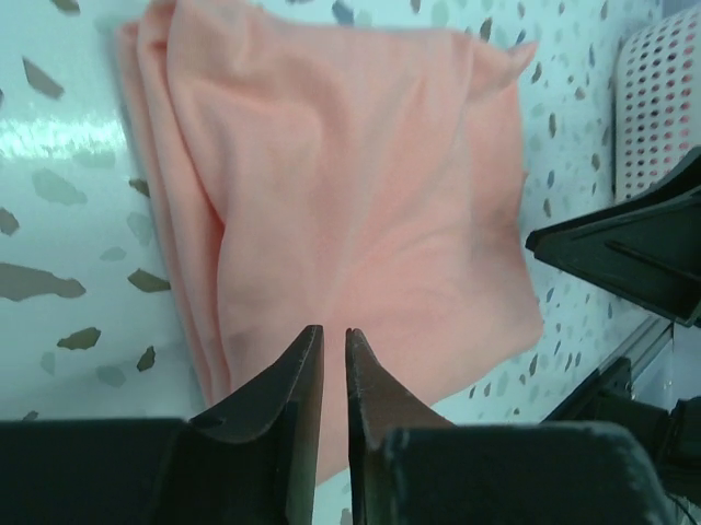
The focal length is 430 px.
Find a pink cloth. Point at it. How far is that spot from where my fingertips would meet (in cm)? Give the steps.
Where the fingertips would meet: at (333, 336), depth ≈ 14.8 cm
Pink cloth: at (334, 168), depth ≈ 18.3 cm
Ahead = object depth - fingertip depth = 18.3 - 14.8 = 3.5 cm
Right of the fingertips ≈ -0.2 cm
Down from the fingertips ≈ -6.6 cm
Total distance = √(ahead² + right² + down²) = √(3.5² + (-0.2)² + (-6.6)²) = 7.5 cm
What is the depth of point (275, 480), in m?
0.06
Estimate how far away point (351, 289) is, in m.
0.21
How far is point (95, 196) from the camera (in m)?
0.15
